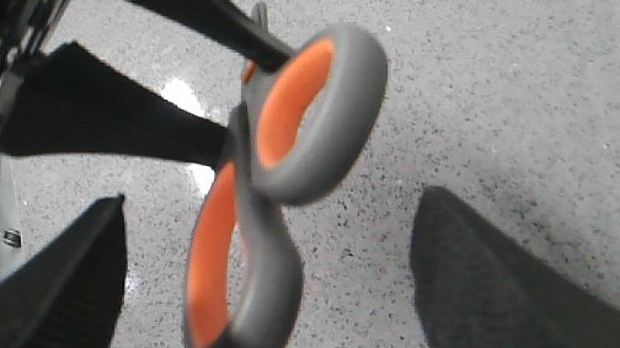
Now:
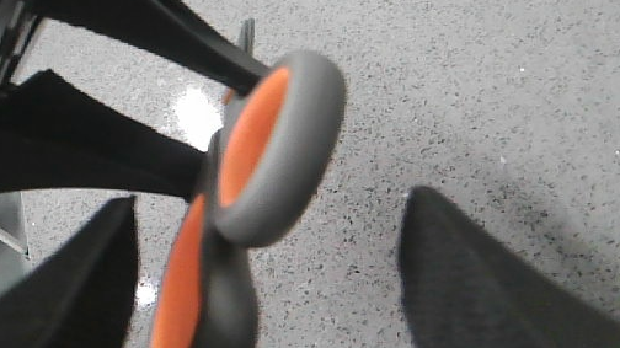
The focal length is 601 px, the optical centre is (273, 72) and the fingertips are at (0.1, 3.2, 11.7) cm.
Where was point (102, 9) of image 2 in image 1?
out of view
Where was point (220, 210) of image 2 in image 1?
[263, 171]
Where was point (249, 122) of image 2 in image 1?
[283, 92]
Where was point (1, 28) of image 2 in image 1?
out of view
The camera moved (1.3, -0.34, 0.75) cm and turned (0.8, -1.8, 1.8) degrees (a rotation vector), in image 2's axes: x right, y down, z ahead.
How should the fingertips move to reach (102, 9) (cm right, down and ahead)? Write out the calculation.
In image 1: out of view, so can't triangulate
Depth ≈ 16.1 cm
Right of the camera = (x − centre x) × depth / focal length = (102 − 273) × 16.1 / 601 = -4.6 cm
Down from the camera = (y − centre y) × depth / focal length = (9 − 72) × 16.1 / 601 = -1.7 cm
Offset = (right, down, depth) − fingertips = (-4.6, -1.7, 16.1) − (0.1, 3.2, 11.7) = (-4.7, -4.9, 4.4) cm
Between the fingers? no
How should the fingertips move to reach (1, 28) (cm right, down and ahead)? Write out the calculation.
In image 1: out of view, so can't triangulate
Depth ≈ 16.3 cm
Right of the camera = (x − centre x) × depth / focal length = (1 − 273) × 16.3 / 601 = -7.4 cm
Down from the camera = (y − centre y) × depth / focal length = (28 − 72) × 16.3 / 601 = -1.2 cm
Offset = (right, down, depth) − fingertips = (-7.4, -1.2, 16.3) − (0.1, 3.2, 11.7) = (-7.5, -4.4, 4.6) cm
Between the fingers? no
